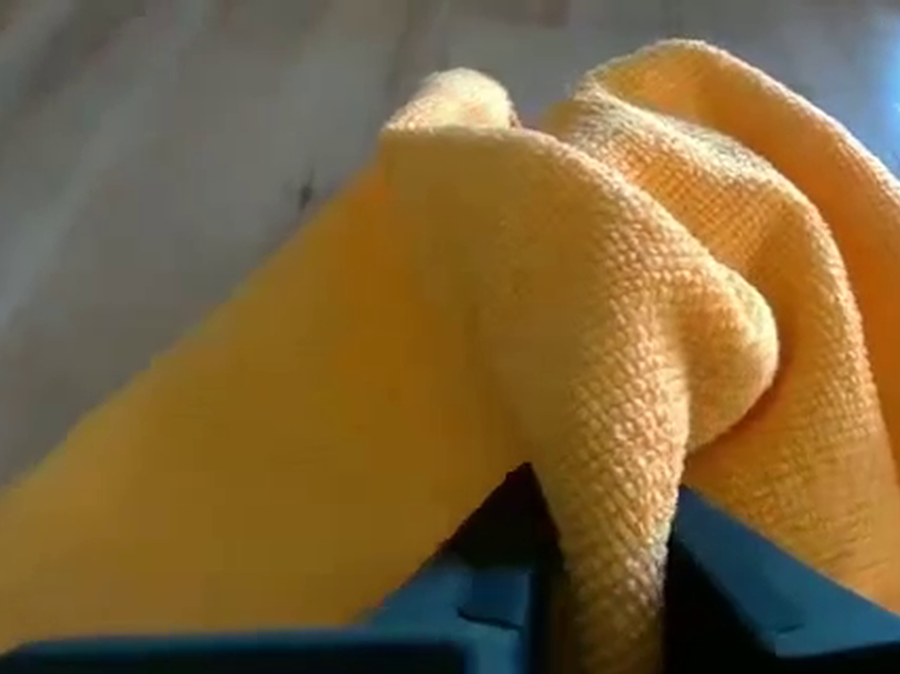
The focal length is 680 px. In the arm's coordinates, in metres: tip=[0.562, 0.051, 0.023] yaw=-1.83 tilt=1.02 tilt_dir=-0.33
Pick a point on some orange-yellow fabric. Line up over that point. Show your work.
Orange-yellow fabric: at (639, 295)
Where the gripper would land: (607, 495)
Gap right in the image ≈ -0.002 m
Gap up in the image ≈ 0.011 m
Image right, in the arm's axes = (cos(yaw), sin(yaw)) = (cos(-1.83), sin(-1.83)) = (-0.256, -0.967)
Image up, in the arm's axes = (-sin(yaw), cos(yaw)) = (0.967, -0.256)
Move = gap right * image right + gap up * image up = -0.002 * (-0.256, -0.967) + 0.011 * (0.967, -0.256) = (0.011, -0.001) m
Target = tip + move = (0.562, 0.051) + (0.011, -0.001) = (0.573, 0.050) m
Distance to move = sqrt(0.011^2 + (-0.001)^2) = 0.011 m
Lined up already (within 0.02 m)? 0.011 < 0.02, so yes
